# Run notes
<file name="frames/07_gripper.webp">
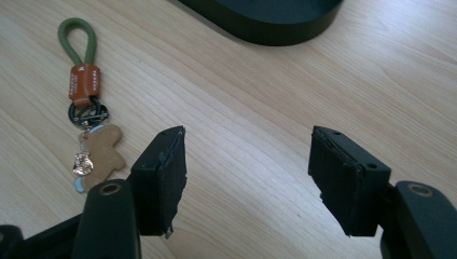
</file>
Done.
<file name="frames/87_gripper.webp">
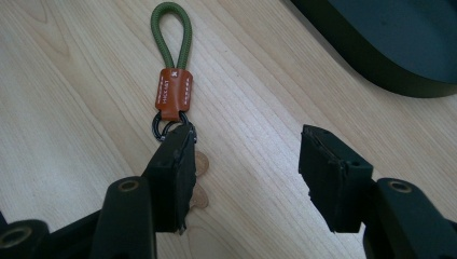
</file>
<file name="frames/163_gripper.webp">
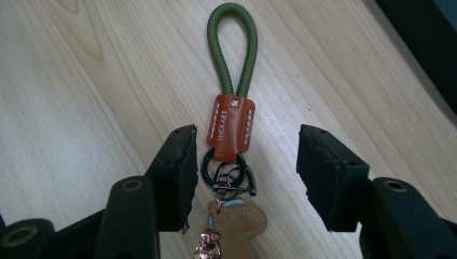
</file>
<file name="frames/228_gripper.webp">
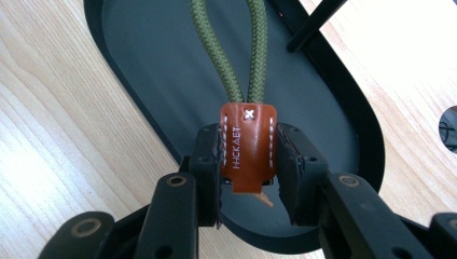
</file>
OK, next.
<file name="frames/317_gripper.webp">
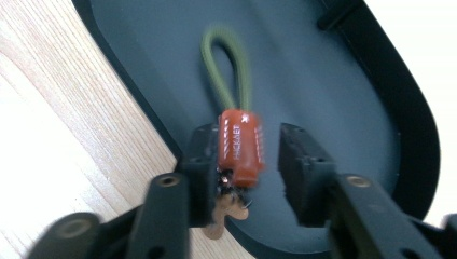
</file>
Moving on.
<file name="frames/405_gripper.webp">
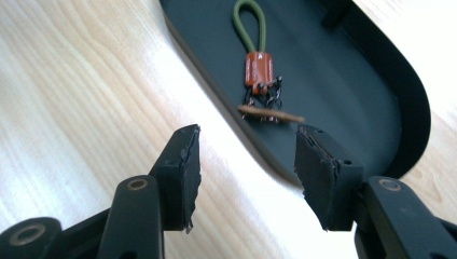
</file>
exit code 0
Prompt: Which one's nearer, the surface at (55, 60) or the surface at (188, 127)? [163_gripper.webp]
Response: surface at (188, 127)

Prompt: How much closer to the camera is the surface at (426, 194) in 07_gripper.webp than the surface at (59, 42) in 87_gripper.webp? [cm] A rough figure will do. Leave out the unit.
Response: 13

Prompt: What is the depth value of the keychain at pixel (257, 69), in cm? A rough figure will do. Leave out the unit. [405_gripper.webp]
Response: 22

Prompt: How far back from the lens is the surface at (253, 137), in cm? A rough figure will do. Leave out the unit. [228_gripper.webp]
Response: 9

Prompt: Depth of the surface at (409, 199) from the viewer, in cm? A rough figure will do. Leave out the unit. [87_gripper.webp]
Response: 6

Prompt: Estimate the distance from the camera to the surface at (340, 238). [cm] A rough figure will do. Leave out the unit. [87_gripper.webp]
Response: 16

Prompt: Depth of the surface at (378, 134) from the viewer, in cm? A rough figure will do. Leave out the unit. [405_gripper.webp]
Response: 22

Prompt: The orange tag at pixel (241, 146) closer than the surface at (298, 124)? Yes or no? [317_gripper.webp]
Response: yes

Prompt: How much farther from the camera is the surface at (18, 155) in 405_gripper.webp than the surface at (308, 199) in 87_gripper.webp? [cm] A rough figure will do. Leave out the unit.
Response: 3

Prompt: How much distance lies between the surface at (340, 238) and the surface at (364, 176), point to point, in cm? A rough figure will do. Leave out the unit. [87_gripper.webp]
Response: 12

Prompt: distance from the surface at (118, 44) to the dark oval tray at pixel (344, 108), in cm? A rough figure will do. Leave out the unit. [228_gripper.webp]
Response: 21

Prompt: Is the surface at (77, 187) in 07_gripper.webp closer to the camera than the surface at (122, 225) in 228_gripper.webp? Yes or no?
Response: no

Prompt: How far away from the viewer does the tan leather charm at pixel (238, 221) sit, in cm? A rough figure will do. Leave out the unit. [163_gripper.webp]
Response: 14

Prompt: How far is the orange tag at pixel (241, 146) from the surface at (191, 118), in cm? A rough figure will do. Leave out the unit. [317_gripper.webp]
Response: 8

